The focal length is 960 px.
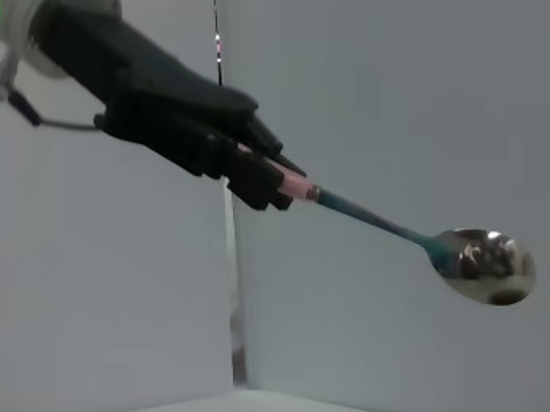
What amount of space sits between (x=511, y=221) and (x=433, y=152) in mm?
90

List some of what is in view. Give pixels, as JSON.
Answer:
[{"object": "spoon", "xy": [419, 238]}]

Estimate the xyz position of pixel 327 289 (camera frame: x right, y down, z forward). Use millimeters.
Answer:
(48, 77, 894)

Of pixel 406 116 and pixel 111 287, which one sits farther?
pixel 111 287

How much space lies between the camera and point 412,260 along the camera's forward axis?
808 mm

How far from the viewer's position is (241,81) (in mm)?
970

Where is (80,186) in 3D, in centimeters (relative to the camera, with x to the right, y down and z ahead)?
(-18.3, -1.9, 89.0)

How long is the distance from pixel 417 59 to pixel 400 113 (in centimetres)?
4.7

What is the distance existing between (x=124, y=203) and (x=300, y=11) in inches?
9.67

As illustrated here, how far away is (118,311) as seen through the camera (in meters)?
0.907

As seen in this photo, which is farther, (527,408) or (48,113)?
(48,113)

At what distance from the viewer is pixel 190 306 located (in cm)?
95.2

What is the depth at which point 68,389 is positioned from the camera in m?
0.877

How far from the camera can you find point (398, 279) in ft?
2.700

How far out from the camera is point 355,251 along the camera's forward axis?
86.0 cm

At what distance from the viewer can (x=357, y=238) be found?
85.9 cm

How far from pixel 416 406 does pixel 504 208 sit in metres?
0.196

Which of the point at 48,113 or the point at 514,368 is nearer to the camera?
the point at 514,368
